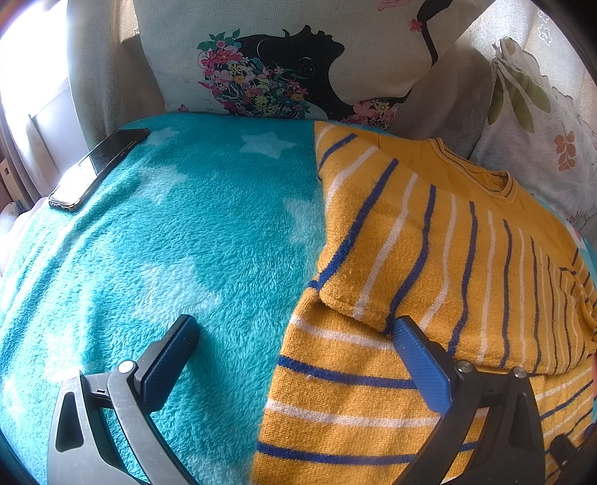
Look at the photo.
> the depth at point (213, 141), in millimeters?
About 211 mm from the camera.
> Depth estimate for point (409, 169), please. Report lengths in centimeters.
Roughly 16.5 cm from the viewpoint.
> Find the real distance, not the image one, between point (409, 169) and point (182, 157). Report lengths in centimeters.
approx 21.0 cm
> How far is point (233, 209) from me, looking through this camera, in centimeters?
It's 15.3 cm away.
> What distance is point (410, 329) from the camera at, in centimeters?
8.7 cm or so.
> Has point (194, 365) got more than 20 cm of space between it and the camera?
No.
